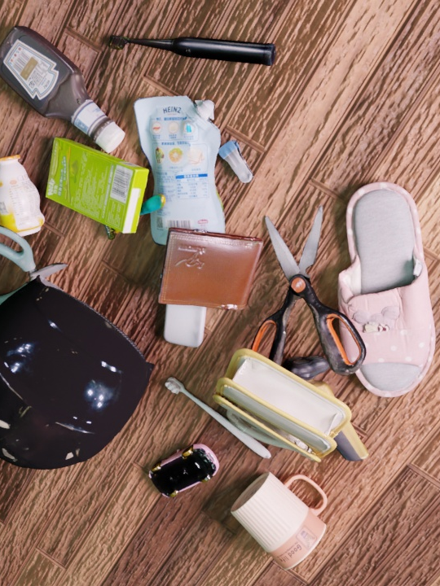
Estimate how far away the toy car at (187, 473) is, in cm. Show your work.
Edges: (153, 485), (215, 454)
Actual size across the view ≈ 10.0 cm
Size in pixels = √((215 − 153)² + (485 − 454)²) = 69 px
Focal length ≈ 750 px
Depth = focal length × actual size ÷ size in pixels = 750 × 10.0 ÷ 69 = 108.7 cm
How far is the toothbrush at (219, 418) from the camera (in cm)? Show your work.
Edges: (166, 380), (268, 458)
Actual size across the view ≈ 18.1 cm
Size in pixels = √((268 − 166)² + (458 − 380)²) = 128 px
Depth = focal length × actual size ÷ size in pixels = 750 × 18.1 ÷ 128 = 106.1 cm
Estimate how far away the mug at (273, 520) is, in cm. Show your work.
Edges: (253, 481), (317, 545)
Actual size across the view ≈ 12.5 cm
Size in pixels = √((317 − 253)² + (545 − 481)²) = 91 px
Depth = focal length × actual size ÷ size in pixels = 750 × 12.5 ÷ 91 = 103.0 cm
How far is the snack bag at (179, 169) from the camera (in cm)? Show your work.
Edges: (145, 97), (166, 244)
Actual size across the view ≈ 19.0 cm
Size in pixels = √((166 − 145)² + (244 − 97)²) = 148 px
Depth = focal length × actual size ÷ size in pixels = 750 × 19.0 ÷ 148 = 96.3 cm
